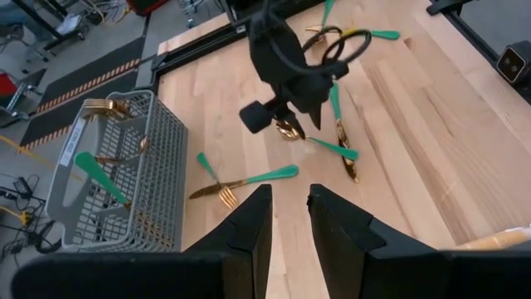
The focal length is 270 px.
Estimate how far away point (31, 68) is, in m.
3.620
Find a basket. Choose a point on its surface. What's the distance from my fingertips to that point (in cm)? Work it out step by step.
Where the fingertips would meet: at (292, 199), depth ≈ 11.0 cm
Basket: at (137, 227), depth ≈ 42.0 cm
Ahead = object depth − fingertip depth = 42.0 − 11.0 = 31.0 cm
Right of the fingertips ≈ -21.5 cm
Down from the fingertips ≈ 9.8 cm
Distance = √(ahead² + right² + down²) = √(31.0² + (-21.5)² + 9.8²) = 39.0 cm
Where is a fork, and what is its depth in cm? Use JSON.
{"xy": [229, 199], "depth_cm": 50.7}
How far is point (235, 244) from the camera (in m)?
0.060
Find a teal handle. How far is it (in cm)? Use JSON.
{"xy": [85, 162], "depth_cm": 35.6}
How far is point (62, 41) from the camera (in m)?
3.603
